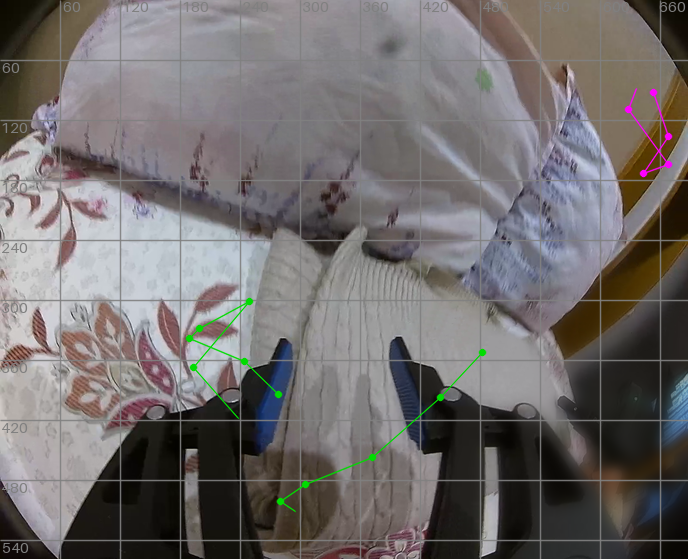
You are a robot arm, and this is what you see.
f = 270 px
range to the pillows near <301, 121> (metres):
0.138
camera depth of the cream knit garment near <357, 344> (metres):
0.169
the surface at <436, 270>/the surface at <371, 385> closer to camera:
surface at <371, 385>
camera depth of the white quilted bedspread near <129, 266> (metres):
0.125
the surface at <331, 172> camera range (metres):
0.167
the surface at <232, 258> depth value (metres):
0.178
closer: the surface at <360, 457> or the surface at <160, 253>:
surface at <360, 457>
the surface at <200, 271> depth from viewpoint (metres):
0.157
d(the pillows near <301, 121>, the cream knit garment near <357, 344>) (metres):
0.146
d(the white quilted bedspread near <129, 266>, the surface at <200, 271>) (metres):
0.050
